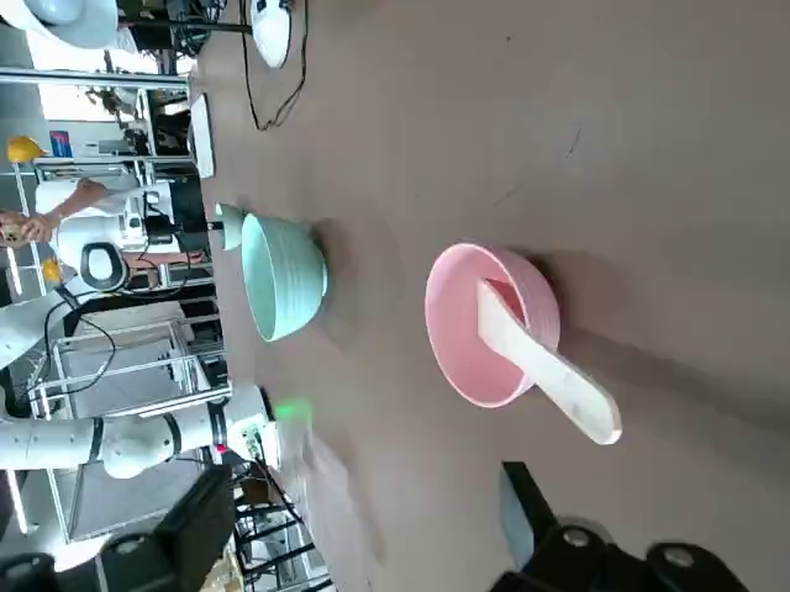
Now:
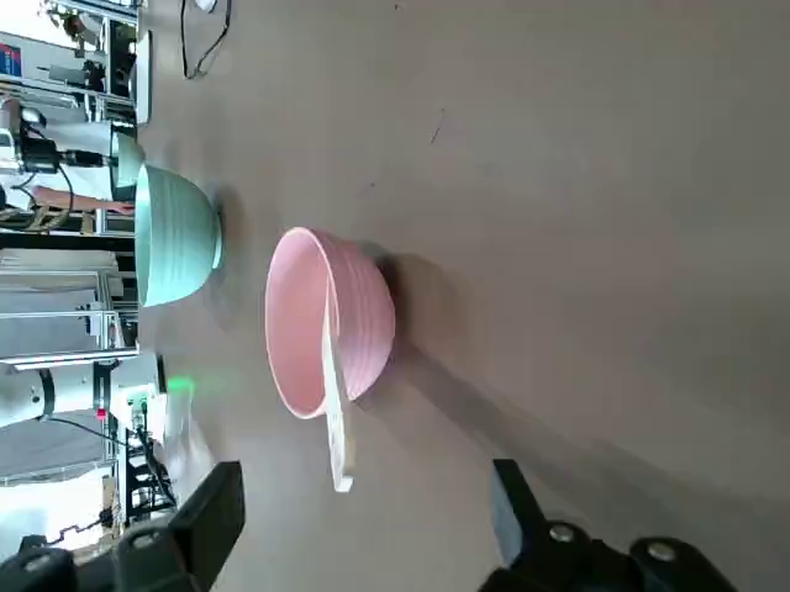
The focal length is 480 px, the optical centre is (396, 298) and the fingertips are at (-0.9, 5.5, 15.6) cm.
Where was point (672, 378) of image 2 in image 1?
out of view
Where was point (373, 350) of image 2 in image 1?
[552, 338]
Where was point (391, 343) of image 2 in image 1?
[559, 331]
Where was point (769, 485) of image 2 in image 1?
out of view
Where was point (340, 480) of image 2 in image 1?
[608, 437]
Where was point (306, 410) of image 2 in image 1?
[494, 399]
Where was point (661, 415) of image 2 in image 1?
out of view
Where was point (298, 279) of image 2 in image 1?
[456, 288]
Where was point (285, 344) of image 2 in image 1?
[450, 347]
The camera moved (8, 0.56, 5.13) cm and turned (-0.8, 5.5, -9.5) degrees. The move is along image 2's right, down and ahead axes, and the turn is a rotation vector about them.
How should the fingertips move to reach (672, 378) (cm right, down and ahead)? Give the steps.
Same point in image 1: out of view, so can't triangulate
Estimated depth ≈ 16.6 cm
Right of the camera = (x − centre x) × depth ÷ focal length = (672 − 396) × 16.6 ÷ 480 = 9.5 cm
Down from the camera = (y − centre y) × depth ÷ focal length = (378 − 298) × 16.6 ÷ 480 = 2.8 cm
Offset = (right, down, depth) − fingertips = (9.5, 2.8, 16.6) − (-0.9, 5.5, 15.6) = (10.4, -2.7, 1.0) cm
Between the fingers? no
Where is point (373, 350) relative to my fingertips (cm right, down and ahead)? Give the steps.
Same point in image 1: (552, 338)
Lens distortion: small
Without the rotation = (552, 338) rotated by (0.8, -5.5, 9.5) degrees = (495, 351)
Shift in x = 495 − 373 = 122 px
Pixels from centre = 495 − 396 = 99 px
Depth = (focal length × move right − pixels from centre × move ahead) ÷ shift = (480 × 8 − 99 × 5.13) ÷ 122 = (3840 − 507.87) ÷ 122 = 3332.13 ÷ 122 = 27.3 cm
Right of the camera = (x − centre x) × depth ÷ focal length = (373 − 396) × 27.3 ÷ 480 = -1.3 cm
Down from the camera = (y − centre y) × depth ÷ focal length = (350 − 298) × 27.3 ÷ 480 = 3.0 cm
Offset = (right, down, depth) − fingertips = (-1.3, 3.0, 27.3) − (-0.9, 5.5, 15.6) = (-0.4, -2.5, 11.7) cm
Between the fingers? no
